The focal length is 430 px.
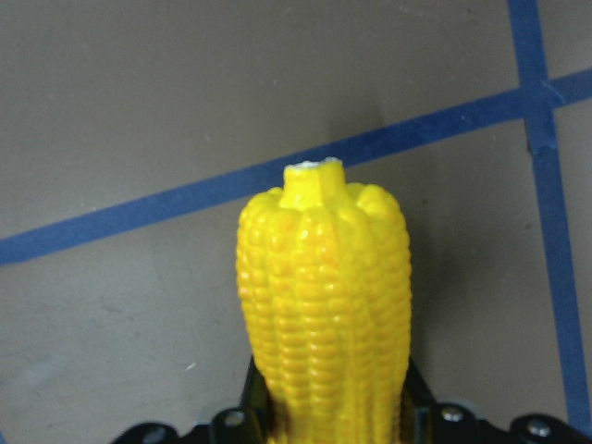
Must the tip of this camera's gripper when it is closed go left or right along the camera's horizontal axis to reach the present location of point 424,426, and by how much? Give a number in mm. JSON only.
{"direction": "right", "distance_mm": 20}

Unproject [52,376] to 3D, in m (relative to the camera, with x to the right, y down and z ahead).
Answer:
(-0.097, 0.061, 0.169)

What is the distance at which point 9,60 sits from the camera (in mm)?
141

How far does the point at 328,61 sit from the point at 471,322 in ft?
0.370

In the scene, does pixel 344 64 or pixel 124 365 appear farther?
pixel 124 365

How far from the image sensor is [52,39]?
0.140 m

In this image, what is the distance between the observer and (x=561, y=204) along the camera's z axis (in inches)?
6.28

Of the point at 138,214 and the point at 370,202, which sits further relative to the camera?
the point at 138,214

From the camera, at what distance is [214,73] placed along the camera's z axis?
144 mm

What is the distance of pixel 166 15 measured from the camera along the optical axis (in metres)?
0.139

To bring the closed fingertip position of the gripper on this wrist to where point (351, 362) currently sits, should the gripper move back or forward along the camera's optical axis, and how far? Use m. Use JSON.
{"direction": "back", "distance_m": 0.049}

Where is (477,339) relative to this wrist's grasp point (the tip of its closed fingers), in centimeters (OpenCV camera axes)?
(6.0, -1.1, 1.1)

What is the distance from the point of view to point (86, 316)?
0.536 feet

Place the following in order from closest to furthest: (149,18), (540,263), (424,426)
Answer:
(424,426), (149,18), (540,263)

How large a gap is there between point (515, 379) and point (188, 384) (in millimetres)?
134

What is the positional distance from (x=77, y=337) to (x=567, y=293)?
0.630ft

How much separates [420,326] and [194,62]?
0.128 meters

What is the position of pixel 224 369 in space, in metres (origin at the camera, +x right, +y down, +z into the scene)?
(-0.029, 0.058, 0.171)

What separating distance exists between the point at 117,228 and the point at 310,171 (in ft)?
0.272

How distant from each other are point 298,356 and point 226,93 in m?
0.089

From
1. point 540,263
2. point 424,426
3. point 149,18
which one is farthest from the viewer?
point 540,263

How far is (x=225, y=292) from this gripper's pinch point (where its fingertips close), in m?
0.051

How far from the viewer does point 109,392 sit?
17.1cm

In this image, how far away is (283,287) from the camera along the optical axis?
0.109 metres

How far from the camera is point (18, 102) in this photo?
0.144m

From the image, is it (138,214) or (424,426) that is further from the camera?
(138,214)

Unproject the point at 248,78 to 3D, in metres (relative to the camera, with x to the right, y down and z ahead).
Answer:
(-0.016, -0.049, 0.145)
